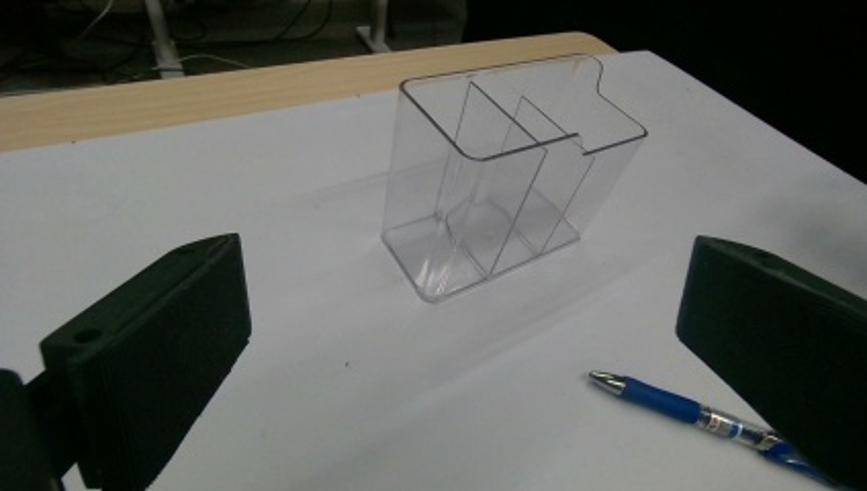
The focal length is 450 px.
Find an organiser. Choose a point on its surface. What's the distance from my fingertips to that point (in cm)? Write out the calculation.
Where the fingertips would meet: at (471, 275), depth ≈ 11.4 cm
Organiser: at (512, 168), depth ≈ 18.9 cm
Ahead = object depth - fingertip depth = 18.9 - 11.4 = 7.5 cm
Right of the fingertips ≈ 2.4 cm
Down from the fingertips ≈ -4.0 cm
Distance = √(ahead² + right² + down²) = √(7.5² + 2.4² + (-4.0)²) = 8.8 cm
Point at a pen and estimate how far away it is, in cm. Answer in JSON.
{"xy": [704, 420], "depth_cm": 22.0}
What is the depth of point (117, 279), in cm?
22.6
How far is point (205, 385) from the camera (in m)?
0.075
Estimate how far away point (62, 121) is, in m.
0.321
